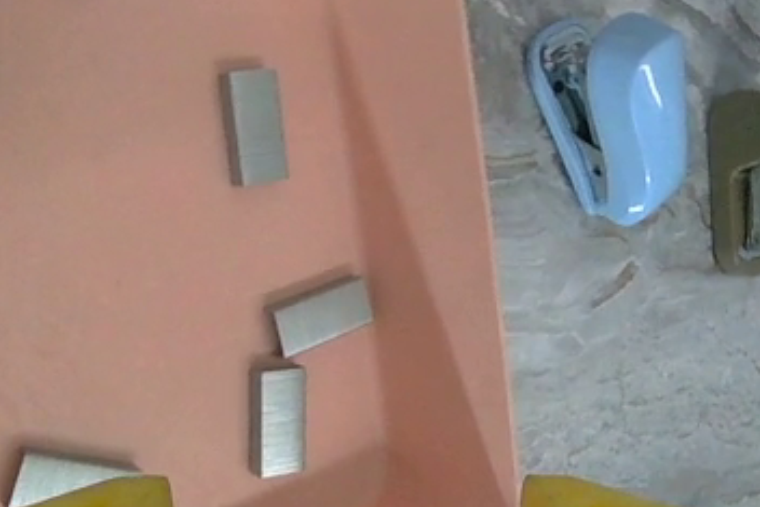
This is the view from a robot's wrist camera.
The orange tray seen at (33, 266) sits 18.0 cm from the camera.
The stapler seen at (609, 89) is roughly 4.0 cm across.
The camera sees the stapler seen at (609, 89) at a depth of 23.3 cm.
